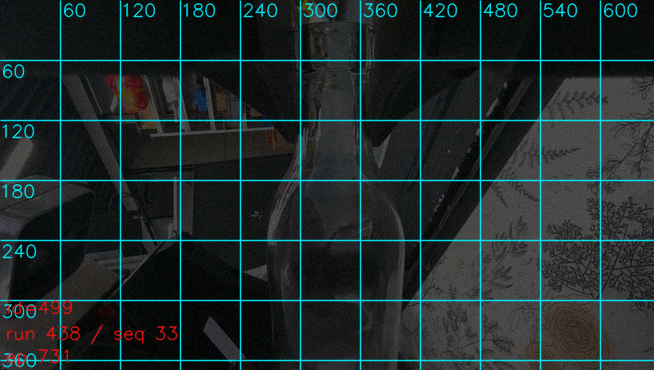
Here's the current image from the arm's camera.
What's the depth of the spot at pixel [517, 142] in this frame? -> The photo places the spot at pixel [517, 142] at a depth of 23cm.
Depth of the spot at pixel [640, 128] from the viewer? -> The spot at pixel [640, 128] has a depth from the camera of 16cm.
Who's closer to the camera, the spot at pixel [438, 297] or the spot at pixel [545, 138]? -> Between the spot at pixel [438, 297] and the spot at pixel [545, 138], the one more in the foreground is the spot at pixel [545, 138].
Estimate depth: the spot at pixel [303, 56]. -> From where the picture was taken, the spot at pixel [303, 56] is about 12cm away.
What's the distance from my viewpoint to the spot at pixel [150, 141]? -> From the viewpoint of this photo, the spot at pixel [150, 141] is 434cm away.
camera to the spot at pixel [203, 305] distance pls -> The spot at pixel [203, 305] sits 19cm from the camera.
